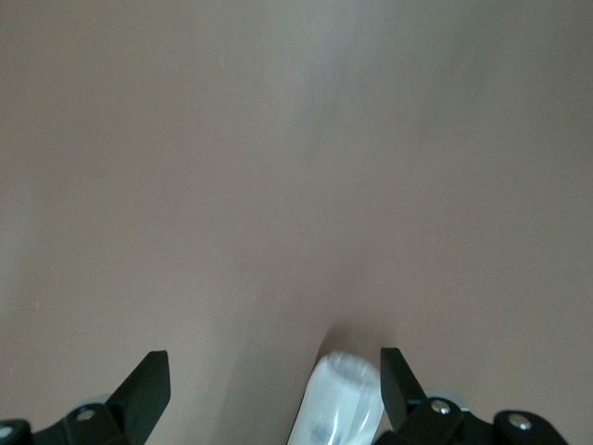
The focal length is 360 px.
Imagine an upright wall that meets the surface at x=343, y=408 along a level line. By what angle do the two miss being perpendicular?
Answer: 17 deg
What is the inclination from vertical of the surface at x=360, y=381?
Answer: 4 deg
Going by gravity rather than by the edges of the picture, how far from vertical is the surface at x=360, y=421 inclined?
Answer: 81 deg
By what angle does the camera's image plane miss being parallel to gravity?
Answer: 83 deg
